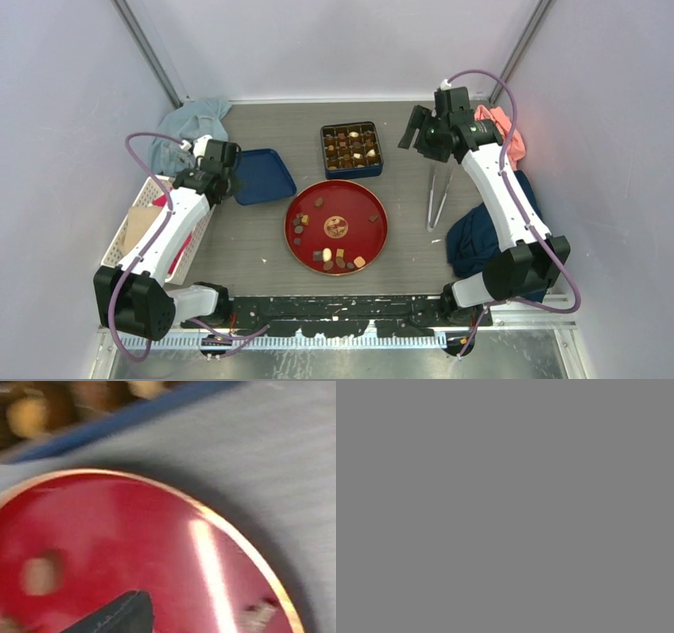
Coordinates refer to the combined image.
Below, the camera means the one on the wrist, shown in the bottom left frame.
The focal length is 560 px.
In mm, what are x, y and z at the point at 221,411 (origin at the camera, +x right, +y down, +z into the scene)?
(36, -62, 370)

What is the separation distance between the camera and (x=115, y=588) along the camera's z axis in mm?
433

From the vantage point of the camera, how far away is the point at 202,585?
1.308 ft

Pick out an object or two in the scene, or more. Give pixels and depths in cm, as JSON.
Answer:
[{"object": "plate", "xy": [92, 543], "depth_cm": 43.4}]

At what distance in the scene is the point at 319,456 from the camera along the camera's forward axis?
13.55 inches

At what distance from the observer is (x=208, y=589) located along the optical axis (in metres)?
0.40

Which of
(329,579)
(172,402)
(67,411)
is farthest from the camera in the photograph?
(67,411)

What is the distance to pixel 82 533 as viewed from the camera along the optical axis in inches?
17.18

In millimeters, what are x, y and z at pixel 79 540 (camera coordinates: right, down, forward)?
(-63, 26, 439)

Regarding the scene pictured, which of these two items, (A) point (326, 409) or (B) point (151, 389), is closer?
(A) point (326, 409)

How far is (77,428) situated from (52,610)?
174 mm

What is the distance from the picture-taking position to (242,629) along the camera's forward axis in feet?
1.28

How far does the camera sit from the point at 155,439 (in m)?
0.40

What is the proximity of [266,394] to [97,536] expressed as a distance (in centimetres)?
16.6

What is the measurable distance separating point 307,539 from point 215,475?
0.07 m

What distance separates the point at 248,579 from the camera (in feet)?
1.25

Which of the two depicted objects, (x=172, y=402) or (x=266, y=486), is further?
(x=266, y=486)

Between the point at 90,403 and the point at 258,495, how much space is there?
12.2 cm
